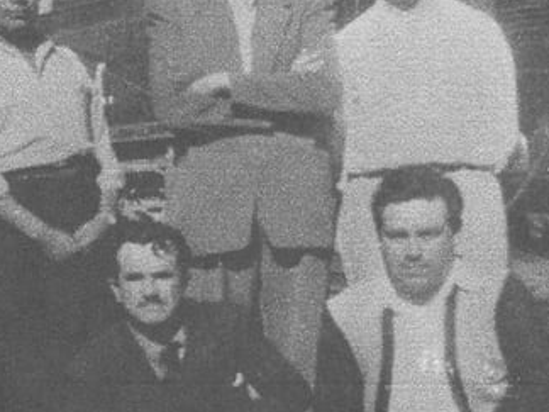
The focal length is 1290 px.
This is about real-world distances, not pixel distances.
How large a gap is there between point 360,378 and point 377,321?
14 centimetres

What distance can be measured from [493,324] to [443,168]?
486 mm

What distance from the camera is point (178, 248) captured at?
288 cm

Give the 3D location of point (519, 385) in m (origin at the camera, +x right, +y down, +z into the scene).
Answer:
(0.54, 0.40, 2.85)

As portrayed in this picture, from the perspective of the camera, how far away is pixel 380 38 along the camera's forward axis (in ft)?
10.8

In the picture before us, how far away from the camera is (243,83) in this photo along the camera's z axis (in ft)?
9.96

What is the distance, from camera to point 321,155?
319cm

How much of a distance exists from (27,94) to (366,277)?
3.15 ft

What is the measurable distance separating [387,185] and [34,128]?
0.87m

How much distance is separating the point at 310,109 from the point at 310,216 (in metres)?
0.26

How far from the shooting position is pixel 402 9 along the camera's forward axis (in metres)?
3.29

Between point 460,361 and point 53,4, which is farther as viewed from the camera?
point 53,4

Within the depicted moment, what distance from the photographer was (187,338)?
9.54 feet

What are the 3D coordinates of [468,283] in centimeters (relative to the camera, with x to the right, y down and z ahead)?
(45, 18, 298)

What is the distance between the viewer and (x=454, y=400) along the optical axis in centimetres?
293

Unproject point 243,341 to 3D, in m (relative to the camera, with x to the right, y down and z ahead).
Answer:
(-0.07, 0.31, 2.95)

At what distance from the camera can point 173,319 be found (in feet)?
9.51

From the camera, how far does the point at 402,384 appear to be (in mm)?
2952

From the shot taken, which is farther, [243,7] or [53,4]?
[53,4]

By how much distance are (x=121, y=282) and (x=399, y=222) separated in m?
0.64

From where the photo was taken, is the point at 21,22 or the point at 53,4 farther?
the point at 53,4
